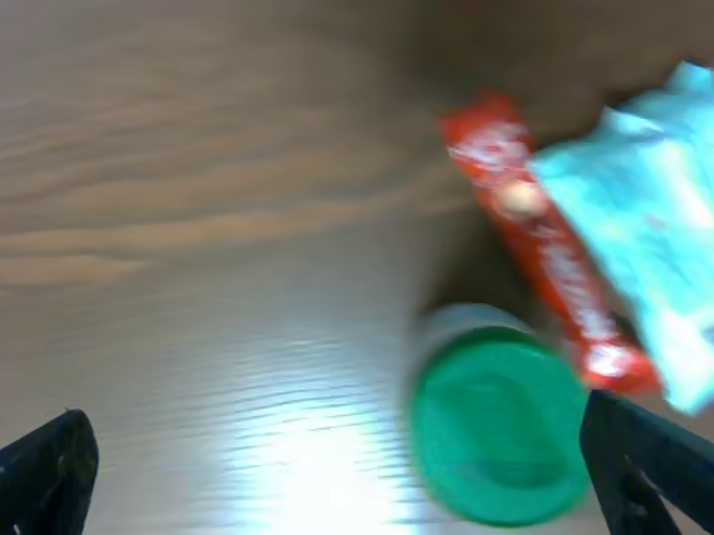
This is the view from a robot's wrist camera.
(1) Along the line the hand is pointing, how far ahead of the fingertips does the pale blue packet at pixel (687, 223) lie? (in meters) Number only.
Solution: 0.129
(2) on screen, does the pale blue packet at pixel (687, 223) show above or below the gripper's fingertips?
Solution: above
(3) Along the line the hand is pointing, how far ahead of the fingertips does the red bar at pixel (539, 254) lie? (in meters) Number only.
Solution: 0.136
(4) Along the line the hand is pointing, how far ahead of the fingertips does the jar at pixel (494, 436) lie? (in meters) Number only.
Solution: 0.048
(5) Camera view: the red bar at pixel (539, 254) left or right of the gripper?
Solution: right
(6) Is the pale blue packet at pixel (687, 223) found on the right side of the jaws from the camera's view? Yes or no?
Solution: yes
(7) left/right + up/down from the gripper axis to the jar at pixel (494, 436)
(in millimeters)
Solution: 55 to the right, then 45 down
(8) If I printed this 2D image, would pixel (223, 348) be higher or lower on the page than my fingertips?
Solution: higher
